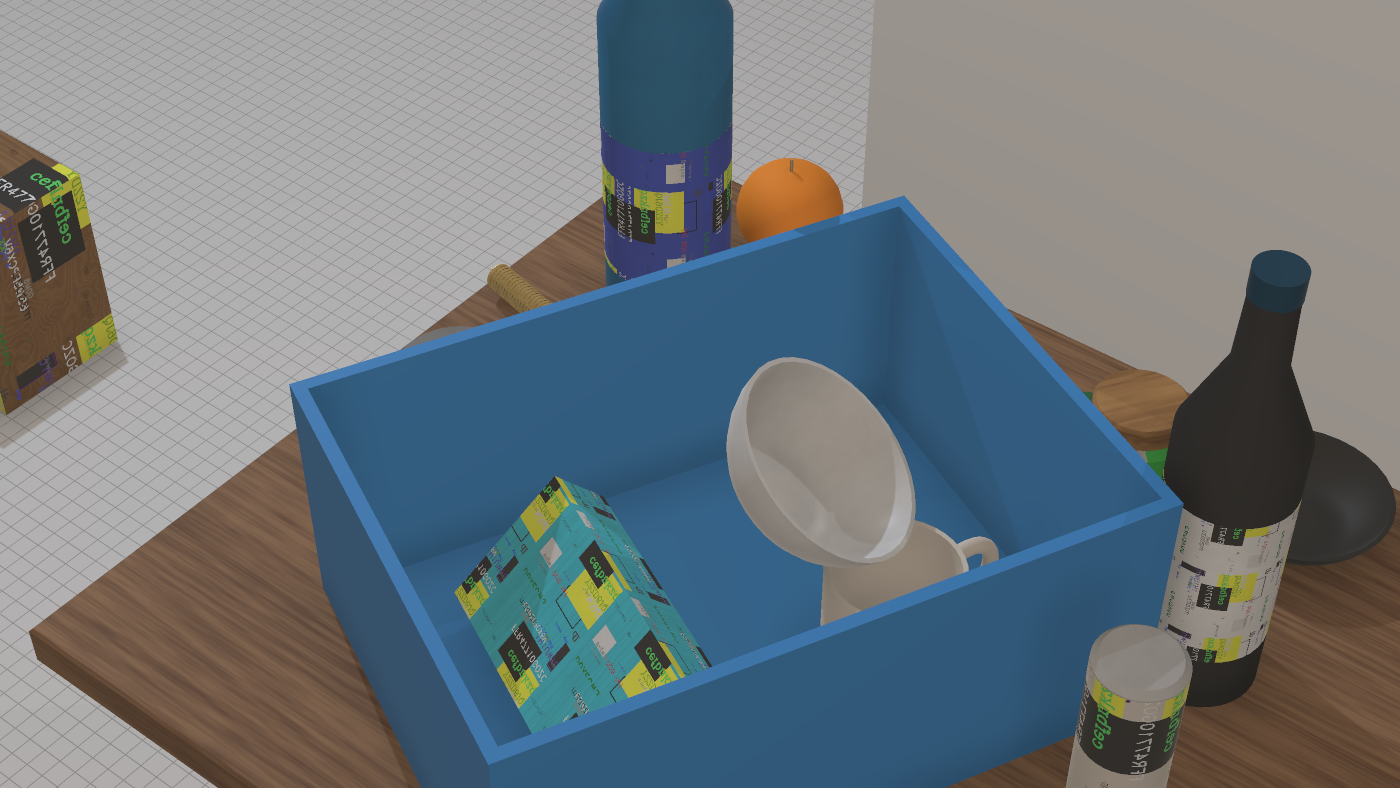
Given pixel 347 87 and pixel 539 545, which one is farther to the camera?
pixel 347 87

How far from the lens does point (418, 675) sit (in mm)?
1167

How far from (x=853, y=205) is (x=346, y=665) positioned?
1865 millimetres

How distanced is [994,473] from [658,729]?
1.163 feet

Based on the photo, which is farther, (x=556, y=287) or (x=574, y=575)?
(x=556, y=287)

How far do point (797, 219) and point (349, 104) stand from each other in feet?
6.014

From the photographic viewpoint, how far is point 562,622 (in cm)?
126.7

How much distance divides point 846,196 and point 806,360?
1847 mm

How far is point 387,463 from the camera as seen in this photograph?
132.7cm

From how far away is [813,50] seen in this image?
338.2cm

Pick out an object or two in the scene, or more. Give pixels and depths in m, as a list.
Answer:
- box [574,611]: 1.263 m

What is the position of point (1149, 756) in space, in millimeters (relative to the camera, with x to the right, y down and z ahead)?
(237, 191, 1179)

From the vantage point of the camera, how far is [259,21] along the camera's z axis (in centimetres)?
343.9

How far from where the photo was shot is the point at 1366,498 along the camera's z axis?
1.416 meters

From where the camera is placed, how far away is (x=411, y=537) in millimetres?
1376

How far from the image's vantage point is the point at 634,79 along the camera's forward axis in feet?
4.652

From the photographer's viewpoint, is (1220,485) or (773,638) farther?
(773,638)

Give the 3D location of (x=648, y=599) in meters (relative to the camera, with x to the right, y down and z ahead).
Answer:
(-0.029, 0.115, 1.255)
